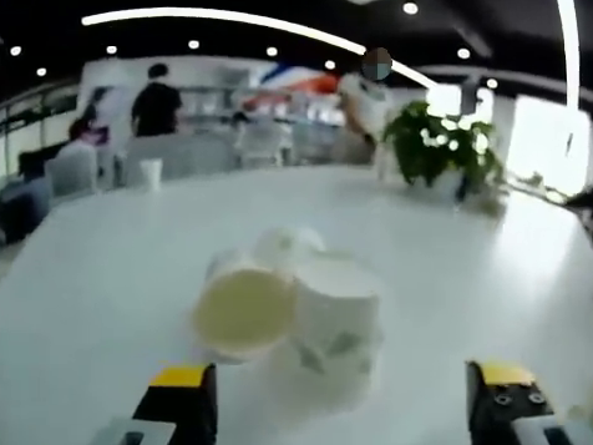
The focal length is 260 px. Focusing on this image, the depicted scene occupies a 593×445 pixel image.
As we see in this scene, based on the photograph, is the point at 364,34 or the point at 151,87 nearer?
the point at 151,87

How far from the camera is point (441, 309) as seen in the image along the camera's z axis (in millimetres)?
235

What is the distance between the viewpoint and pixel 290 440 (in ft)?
0.38

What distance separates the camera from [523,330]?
18.7cm

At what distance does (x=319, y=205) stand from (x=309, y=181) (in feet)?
0.91

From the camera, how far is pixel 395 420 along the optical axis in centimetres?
12.4

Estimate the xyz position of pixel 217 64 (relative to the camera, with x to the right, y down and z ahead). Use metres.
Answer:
(-1.585, -3.008, 4.247)

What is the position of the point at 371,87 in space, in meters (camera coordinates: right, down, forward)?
(0.426, -0.833, 1.429)

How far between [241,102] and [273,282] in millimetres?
5239

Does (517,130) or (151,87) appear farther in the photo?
(517,130)

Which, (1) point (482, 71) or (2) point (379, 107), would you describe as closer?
(2) point (379, 107)

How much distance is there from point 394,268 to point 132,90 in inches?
196.87

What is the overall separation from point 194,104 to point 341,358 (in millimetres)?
5101

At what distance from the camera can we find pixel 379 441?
111 millimetres

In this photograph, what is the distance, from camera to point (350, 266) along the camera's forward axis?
0.16 metres

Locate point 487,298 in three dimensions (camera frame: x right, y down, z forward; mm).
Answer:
(228, 87, 250)

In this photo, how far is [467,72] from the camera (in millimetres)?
3571

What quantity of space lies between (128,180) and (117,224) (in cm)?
44.2

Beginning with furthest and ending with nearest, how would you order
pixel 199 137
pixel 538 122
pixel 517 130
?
1. pixel 517 130
2. pixel 538 122
3. pixel 199 137

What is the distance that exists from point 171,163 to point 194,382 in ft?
3.10

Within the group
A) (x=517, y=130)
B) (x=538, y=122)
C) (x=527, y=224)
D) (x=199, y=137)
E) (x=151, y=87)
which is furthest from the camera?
(x=517, y=130)

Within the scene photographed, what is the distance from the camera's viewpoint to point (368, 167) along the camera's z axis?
4.395 feet

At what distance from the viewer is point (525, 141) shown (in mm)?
3485
